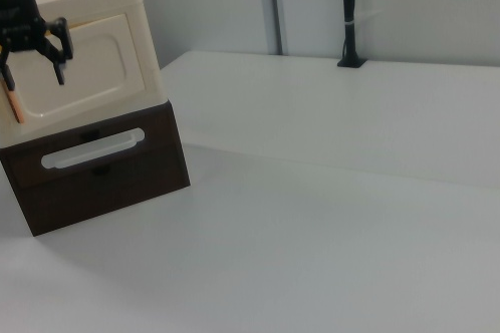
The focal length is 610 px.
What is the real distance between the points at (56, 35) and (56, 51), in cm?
4.3
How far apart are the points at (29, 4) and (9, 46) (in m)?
0.08
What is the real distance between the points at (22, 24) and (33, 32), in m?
0.03
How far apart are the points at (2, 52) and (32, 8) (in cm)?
8.8
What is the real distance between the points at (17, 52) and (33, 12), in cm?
7.7
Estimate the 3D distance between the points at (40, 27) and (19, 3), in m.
0.06
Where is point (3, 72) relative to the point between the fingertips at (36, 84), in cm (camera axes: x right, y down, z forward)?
-3.8, -1.2, -3.7
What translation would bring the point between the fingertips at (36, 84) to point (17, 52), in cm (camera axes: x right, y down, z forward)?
-1.0, -4.0, -5.3
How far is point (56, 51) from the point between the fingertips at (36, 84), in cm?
6.8
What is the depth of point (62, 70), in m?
0.97
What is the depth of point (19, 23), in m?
0.88
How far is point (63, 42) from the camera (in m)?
0.93
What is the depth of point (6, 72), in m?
0.95
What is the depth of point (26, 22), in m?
0.88
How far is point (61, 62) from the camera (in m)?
0.96
